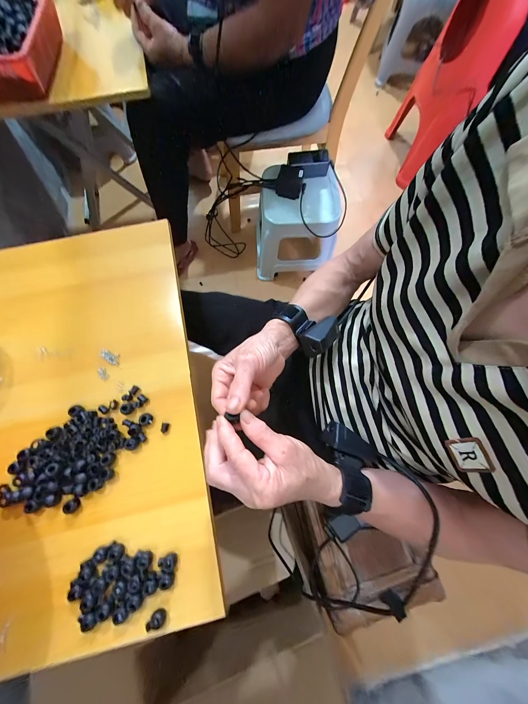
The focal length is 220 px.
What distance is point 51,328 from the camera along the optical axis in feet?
1.166

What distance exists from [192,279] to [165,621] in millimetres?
934

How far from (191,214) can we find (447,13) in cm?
162.1

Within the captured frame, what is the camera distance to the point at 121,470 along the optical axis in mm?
302

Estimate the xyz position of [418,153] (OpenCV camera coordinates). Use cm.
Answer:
(67.5, -87.0, 97.2)

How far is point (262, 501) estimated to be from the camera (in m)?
0.191

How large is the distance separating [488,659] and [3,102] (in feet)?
6.197

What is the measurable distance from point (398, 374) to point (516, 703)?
3.317ft

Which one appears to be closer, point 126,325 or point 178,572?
point 178,572

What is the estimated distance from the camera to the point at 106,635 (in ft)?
0.848

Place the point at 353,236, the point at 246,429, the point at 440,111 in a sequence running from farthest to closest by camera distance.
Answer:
the point at 353,236 > the point at 440,111 > the point at 246,429

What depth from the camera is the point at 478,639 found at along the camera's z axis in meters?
0.665

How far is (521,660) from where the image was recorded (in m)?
0.609

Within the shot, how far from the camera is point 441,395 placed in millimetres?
201

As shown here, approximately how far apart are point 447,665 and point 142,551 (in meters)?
0.993

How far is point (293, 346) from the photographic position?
12.07 inches

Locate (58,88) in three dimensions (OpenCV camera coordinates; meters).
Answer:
(-0.691, -0.886, 0.748)

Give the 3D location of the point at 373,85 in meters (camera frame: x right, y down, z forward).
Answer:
(0.574, -1.399, 1.165)

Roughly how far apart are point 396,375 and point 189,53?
0.908 metres

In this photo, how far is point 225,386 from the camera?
260 mm

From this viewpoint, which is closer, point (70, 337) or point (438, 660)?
point (70, 337)

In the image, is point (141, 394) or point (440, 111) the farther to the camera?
point (440, 111)

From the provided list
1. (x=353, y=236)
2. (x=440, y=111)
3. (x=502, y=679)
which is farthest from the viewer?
(x=353, y=236)
